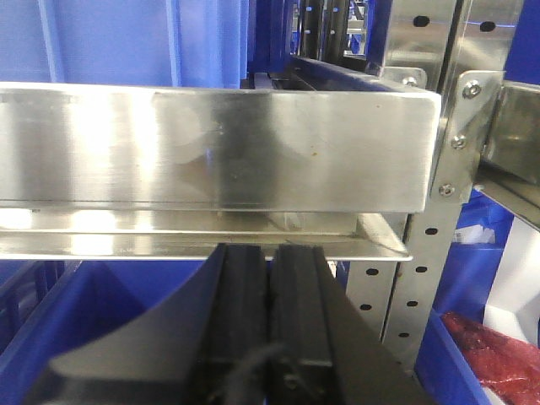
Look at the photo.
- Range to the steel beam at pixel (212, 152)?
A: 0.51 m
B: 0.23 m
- B
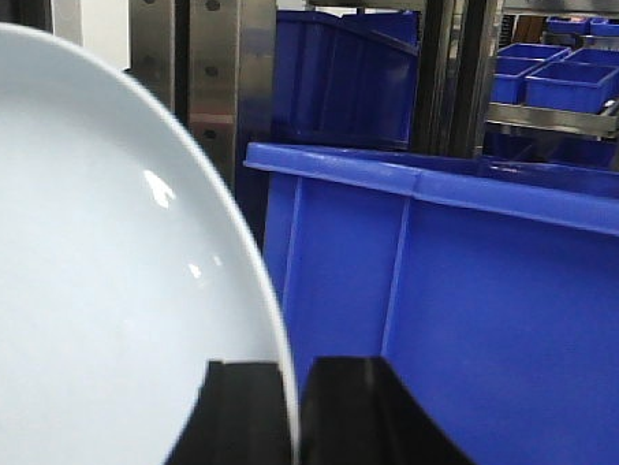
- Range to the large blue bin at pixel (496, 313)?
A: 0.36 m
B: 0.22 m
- A
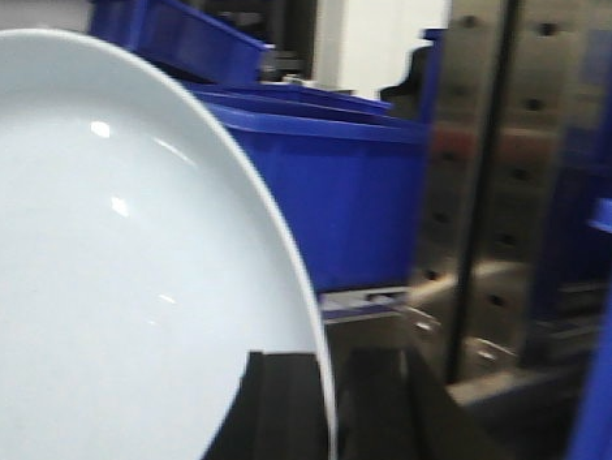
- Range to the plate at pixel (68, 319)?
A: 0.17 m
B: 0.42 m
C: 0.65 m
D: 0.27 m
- A
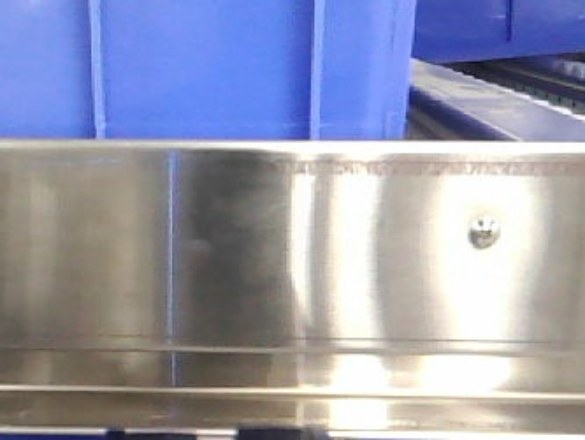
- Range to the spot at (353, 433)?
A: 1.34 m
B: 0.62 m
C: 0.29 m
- C
